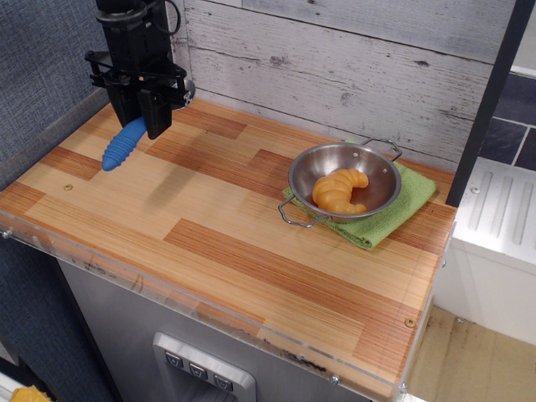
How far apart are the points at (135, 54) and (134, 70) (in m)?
0.01
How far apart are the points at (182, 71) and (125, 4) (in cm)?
6.4
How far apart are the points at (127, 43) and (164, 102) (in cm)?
5.7
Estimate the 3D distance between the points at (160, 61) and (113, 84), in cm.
4.6
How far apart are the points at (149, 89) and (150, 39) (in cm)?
4.0
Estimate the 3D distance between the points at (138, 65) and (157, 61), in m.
0.02
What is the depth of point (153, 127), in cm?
44.4
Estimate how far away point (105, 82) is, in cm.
43.7
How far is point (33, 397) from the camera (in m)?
0.26
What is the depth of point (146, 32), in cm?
41.1
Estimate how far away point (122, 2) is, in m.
0.38
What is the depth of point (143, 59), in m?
0.41
